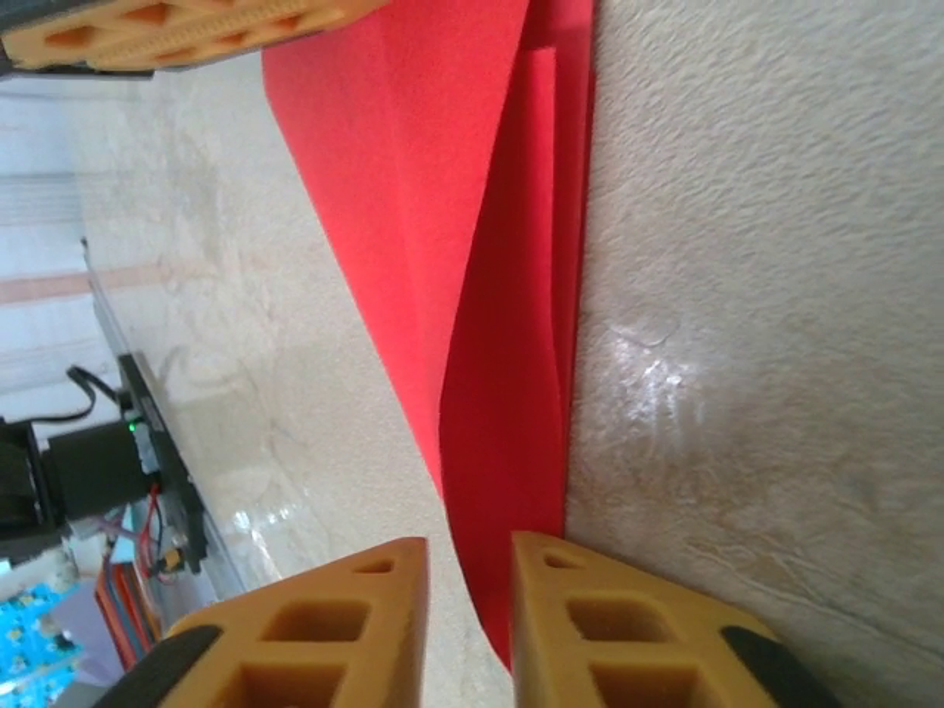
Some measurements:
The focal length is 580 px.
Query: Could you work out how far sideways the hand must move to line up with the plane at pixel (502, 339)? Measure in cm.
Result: right: 0.4 cm
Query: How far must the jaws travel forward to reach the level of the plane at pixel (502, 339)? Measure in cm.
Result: 0.7 cm
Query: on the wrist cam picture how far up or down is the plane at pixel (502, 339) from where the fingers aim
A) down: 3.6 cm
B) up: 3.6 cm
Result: B
